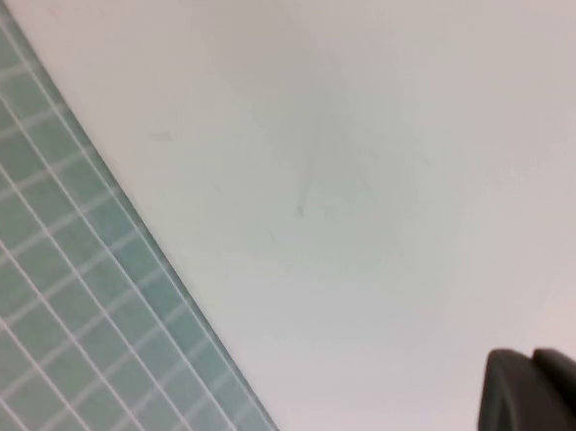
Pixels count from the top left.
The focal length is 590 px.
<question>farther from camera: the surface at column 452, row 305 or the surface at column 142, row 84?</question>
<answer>surface at column 142, row 84</answer>
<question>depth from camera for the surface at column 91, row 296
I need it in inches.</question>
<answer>21.9</answer>
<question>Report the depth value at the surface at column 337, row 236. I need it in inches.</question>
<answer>18.7</answer>
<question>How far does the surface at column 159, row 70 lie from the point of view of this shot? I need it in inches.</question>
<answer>19.5</answer>
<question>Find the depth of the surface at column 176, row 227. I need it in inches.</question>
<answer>23.0</answer>
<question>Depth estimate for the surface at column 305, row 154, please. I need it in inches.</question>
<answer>17.8</answer>
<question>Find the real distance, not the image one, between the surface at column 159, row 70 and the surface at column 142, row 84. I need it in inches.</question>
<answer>1.1</answer>
